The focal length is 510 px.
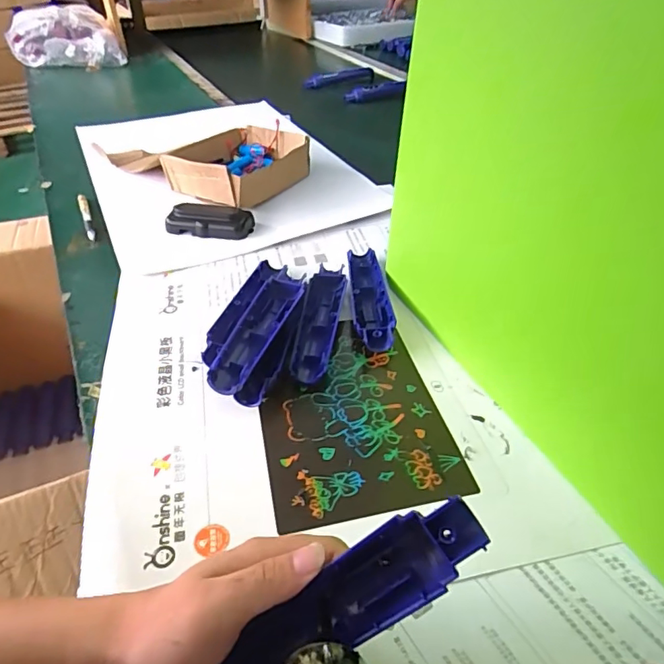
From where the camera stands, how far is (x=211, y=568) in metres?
0.246

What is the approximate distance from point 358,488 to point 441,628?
0.340 ft

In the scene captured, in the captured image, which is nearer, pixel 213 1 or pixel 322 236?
pixel 322 236

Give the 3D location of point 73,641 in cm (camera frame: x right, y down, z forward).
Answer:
(-12.5, 14.9, 24.6)

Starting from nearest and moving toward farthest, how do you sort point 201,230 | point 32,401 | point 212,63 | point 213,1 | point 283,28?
1. point 201,230
2. point 32,401
3. point 212,63
4. point 283,28
5. point 213,1

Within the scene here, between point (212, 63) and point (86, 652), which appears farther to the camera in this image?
point (212, 63)

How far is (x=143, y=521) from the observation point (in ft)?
1.134

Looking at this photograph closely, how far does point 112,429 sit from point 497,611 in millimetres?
305

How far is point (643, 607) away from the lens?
311 millimetres

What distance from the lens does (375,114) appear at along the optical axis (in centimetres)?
112.8

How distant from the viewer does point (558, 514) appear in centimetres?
35.7

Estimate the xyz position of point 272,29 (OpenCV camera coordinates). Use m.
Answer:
(-0.212, -1.079, 1.818)

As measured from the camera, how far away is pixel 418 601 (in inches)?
9.38

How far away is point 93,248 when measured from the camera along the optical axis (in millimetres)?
633

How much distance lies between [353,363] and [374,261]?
0.528ft

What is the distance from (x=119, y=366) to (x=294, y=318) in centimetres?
16.6

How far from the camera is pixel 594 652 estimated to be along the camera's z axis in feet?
0.955

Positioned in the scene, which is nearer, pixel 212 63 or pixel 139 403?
pixel 139 403

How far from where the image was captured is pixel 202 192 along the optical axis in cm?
71.1

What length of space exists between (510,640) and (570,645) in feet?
0.114

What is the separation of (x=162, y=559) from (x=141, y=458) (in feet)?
0.273

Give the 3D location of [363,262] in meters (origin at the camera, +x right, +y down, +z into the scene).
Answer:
(0.036, -0.081, 0.591)

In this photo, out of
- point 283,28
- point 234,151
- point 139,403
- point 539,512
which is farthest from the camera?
point 283,28
